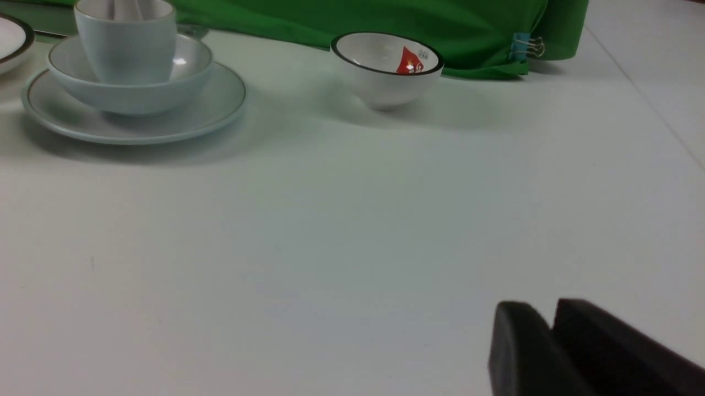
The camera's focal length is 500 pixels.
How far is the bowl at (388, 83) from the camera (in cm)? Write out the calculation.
True span ~ 9.9 cm
Opposite edges: (334, 64), (437, 80)
Apparent span = sqrt((437 - 334)**2 + (80 - 64)**2) = 104 px
Distance from the camera = focal length * true span / apparent span = 500 * 9.9 / 104 = 47.6 cm
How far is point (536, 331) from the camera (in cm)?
9.5
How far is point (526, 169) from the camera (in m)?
0.458
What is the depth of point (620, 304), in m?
0.335
